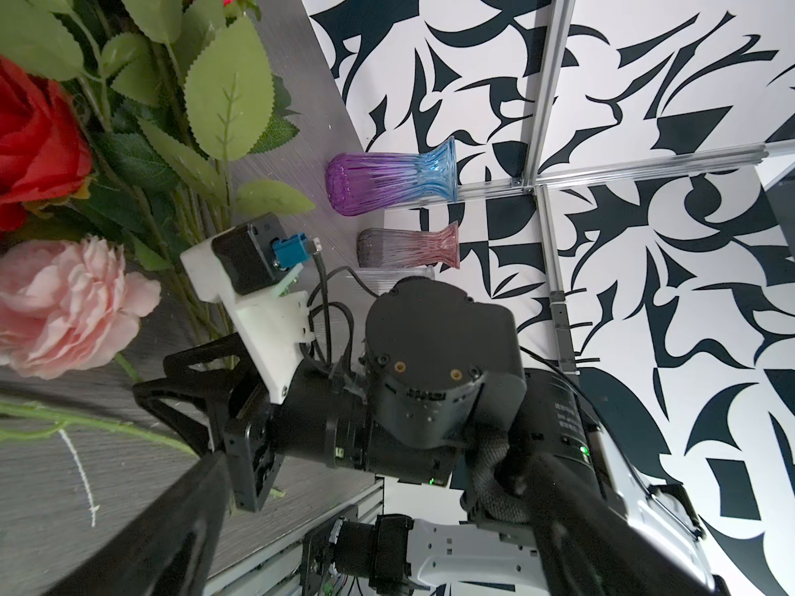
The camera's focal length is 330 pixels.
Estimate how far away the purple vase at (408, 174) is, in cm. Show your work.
Physical size ~ 21.9 cm
Edge pixels: (327, 187), (456, 168)
Size in the image = sqrt((456 - 327)**2 + (187 - 168)**2) = 130 px
Depth = focal length * physical size / size in the image = 330 * 21.9 / 130 = 55.6 cm
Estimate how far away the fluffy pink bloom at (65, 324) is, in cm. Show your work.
Physical size ~ 6.0 cm
Edge pixels: (61, 241), (68, 370)
Size in the image = sqrt((68 - 61)**2 + (370 - 241)**2) = 129 px
Depth = focal length * physical size / size in the image = 330 * 6.0 / 129 = 15.3 cm
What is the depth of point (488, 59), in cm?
65.8
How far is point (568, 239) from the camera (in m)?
0.889
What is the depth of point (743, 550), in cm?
61.7
